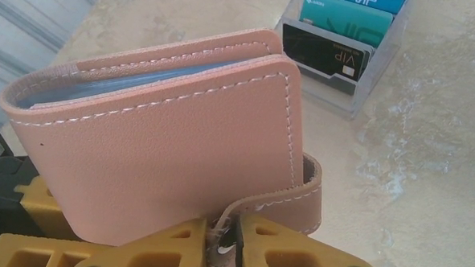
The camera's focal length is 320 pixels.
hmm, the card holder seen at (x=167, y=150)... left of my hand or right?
left
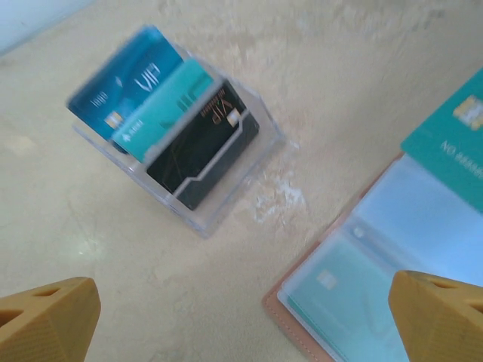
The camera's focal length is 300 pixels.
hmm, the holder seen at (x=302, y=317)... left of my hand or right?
right
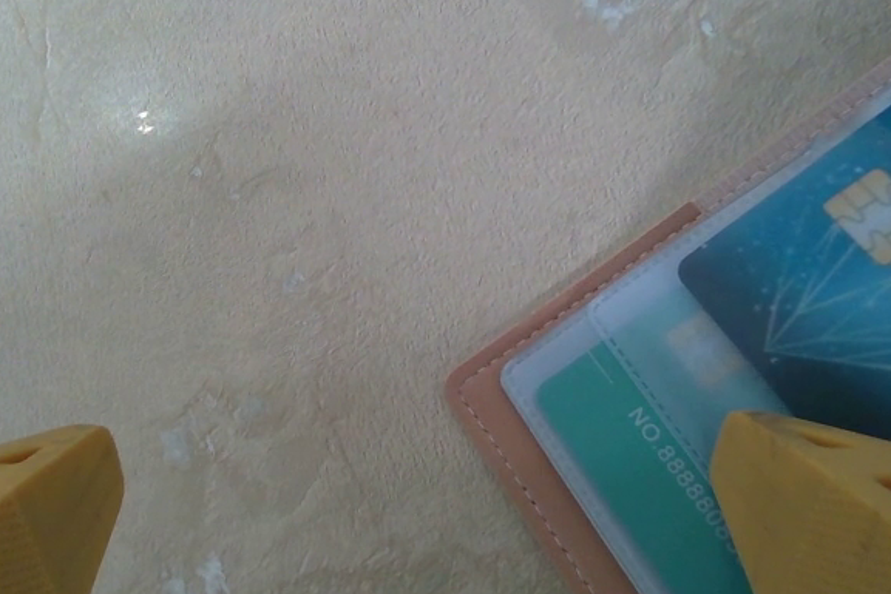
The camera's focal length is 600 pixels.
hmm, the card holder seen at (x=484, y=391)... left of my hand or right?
right
